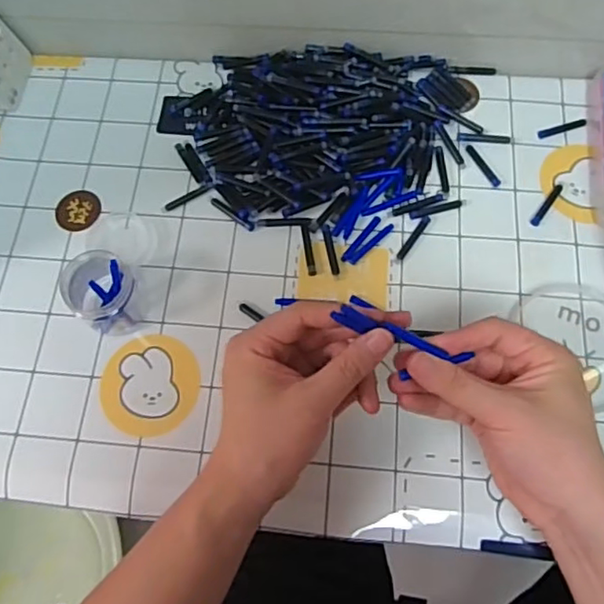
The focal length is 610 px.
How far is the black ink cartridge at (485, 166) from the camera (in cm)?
54.0
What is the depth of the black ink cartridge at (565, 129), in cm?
55.8
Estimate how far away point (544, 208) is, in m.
0.523
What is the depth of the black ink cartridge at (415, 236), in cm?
51.6
